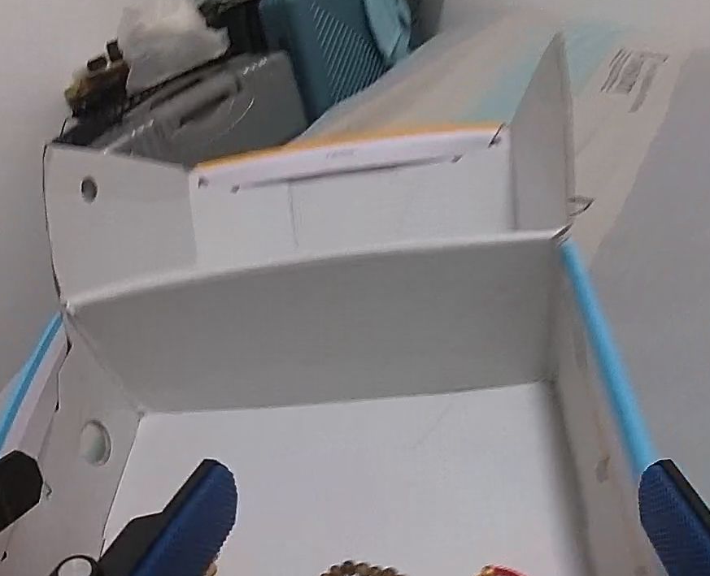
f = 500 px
Query: Who is nearer to the camera, the spot at pixel x=555, y=539 or the white box at pixel x=315, y=328?
Result: spot at pixel x=555, y=539
Query: what depth is the spot at pixel x=668, y=296 at
(in mm)
Result: 358
Query: What depth would a depth sensor at the camera report for the spot at pixel x=190, y=397 in mm?
Result: 364
Query: Which has the larger depth value, the spot at pixel x=180, y=223 or the spot at pixel x=131, y=146?
Result: spot at pixel x=131, y=146
Query: Estimate the distance that separates the white box at pixel x=315, y=328 and the spot at pixel x=167, y=311. (in mm)
Result: 100
Query: Looking at this photo, what's the depth of the spot at pixel x=167, y=311 in mm?
Result: 313
Query: How far does the spot at pixel x=538, y=138 lie from the point of view of this shot in mm?
Result: 329
